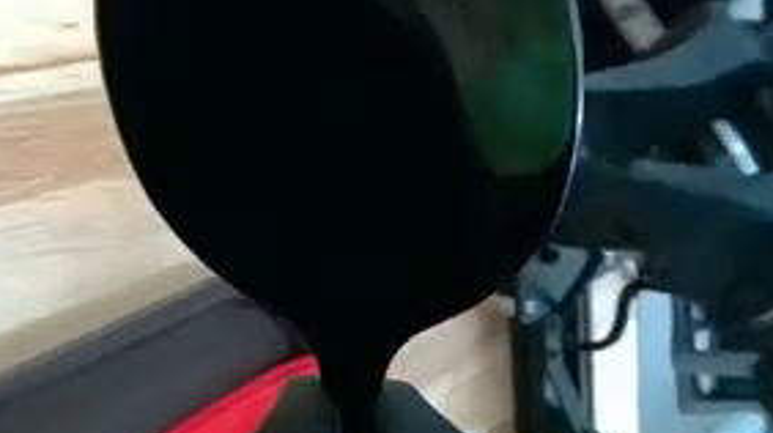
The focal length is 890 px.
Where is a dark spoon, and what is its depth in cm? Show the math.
Pixel: (335, 9)
Endpoints: (113, 105), (579, 105)
Size in the image = 579 − 113 = 466 px
Physical size ≈ 4.8 cm
Distance = focal length × physical size ÷ size in the image = 890 × 4.8 ÷ 466 = 9.2 cm
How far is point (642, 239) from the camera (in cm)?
25.6
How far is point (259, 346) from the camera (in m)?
0.41
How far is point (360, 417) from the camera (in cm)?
9.5
